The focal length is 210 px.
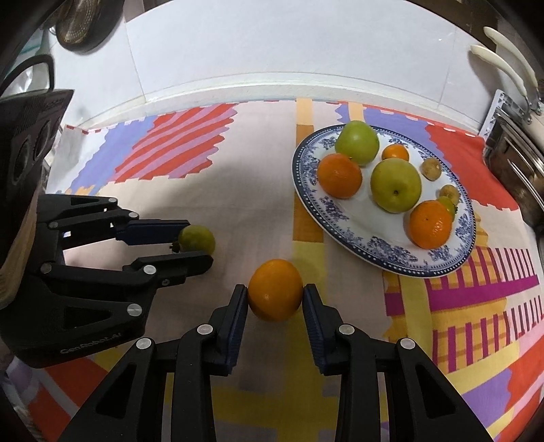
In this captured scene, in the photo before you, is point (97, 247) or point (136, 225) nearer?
point (136, 225)

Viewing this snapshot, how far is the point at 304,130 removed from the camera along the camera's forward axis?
26.1 cm

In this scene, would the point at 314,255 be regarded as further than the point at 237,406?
Yes

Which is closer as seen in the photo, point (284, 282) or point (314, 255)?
point (284, 282)

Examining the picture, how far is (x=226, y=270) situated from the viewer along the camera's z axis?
15.3 centimetres

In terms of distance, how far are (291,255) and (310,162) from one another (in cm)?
10.3

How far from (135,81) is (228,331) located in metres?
0.483

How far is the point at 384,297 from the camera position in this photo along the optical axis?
13.5 centimetres

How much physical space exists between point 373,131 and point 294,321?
197 mm

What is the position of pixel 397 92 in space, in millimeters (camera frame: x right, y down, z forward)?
(218, -251, 261)

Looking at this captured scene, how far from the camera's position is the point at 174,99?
1.006 ft

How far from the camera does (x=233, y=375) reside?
11.0 centimetres

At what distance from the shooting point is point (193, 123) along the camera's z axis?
0.294 metres

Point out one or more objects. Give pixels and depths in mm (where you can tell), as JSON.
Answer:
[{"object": "green fruit", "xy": [197, 239], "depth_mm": 135}, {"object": "blue-patterned white plate", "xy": [391, 262], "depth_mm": 137}, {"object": "orange", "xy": [275, 290], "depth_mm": 106}, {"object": "white tiled wall", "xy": [272, 41]}]

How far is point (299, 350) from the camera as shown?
119 mm

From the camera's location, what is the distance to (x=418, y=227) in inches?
5.49

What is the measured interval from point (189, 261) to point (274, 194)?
0.104 m

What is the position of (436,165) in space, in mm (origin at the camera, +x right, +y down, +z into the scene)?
(192, -82, 185)
